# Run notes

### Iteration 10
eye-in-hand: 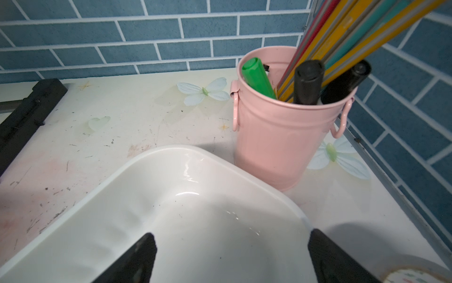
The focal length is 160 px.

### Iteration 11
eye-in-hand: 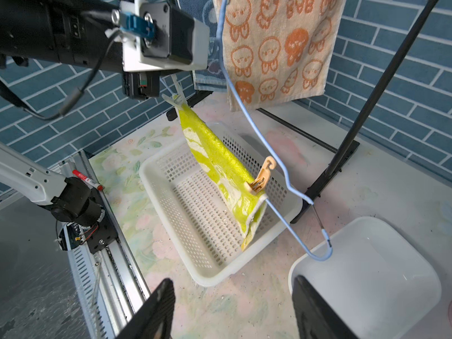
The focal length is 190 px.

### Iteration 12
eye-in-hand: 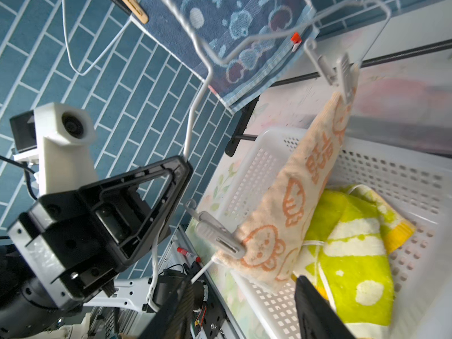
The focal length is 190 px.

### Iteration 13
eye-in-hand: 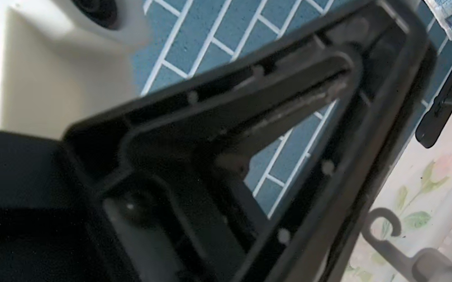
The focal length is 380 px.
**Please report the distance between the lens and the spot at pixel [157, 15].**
Approximately 0.601 m

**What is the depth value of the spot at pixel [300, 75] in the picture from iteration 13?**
Approximately 0.075 m

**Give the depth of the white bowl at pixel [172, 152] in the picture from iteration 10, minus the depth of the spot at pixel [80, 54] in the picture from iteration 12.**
-0.374 m

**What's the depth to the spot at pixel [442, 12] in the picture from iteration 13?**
Approximately 0.345 m

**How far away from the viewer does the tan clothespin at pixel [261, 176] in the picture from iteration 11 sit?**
Approximately 0.264 m

